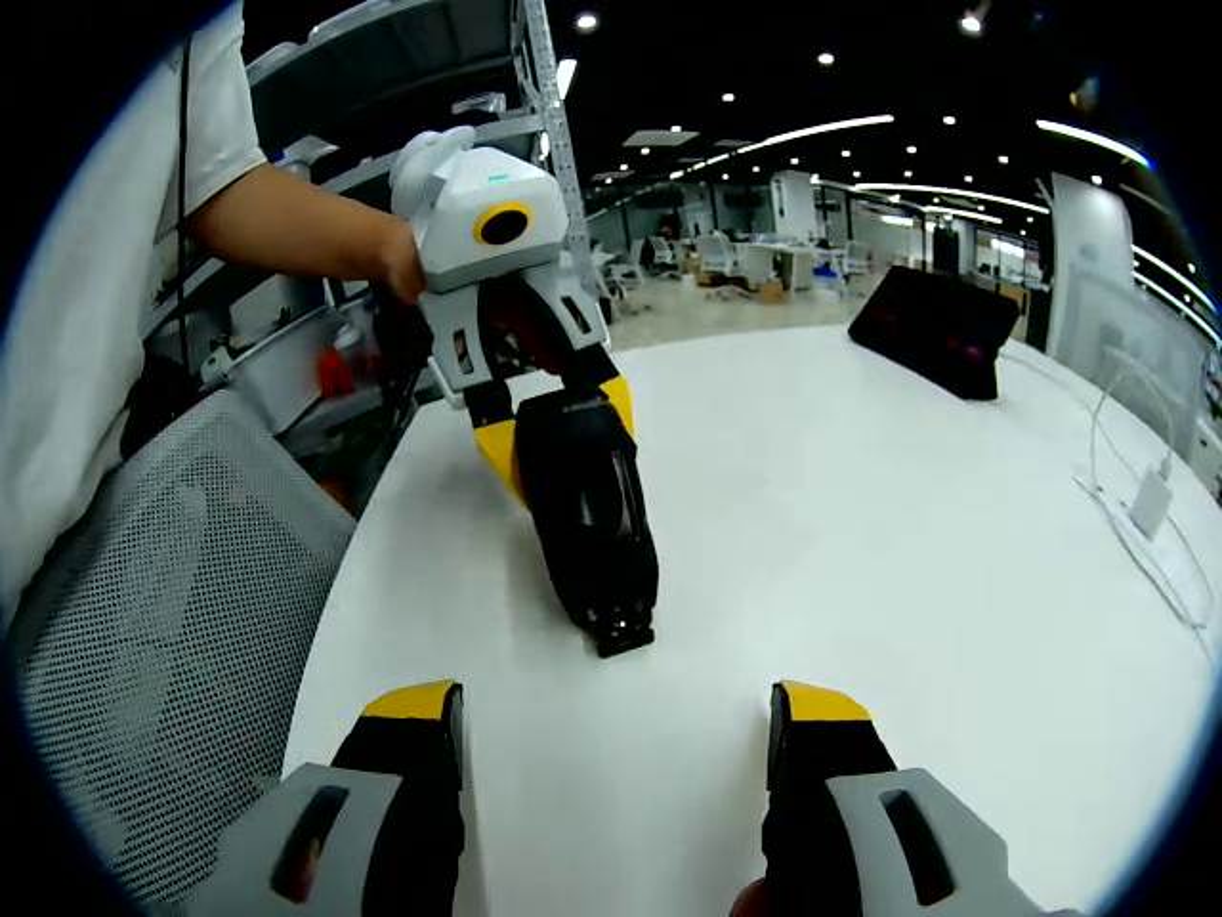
camera-to-tape measure distance:
149 millimeters
the tape measure length estimate:
111 millimeters
the tape measure grasp width:
44 millimeters
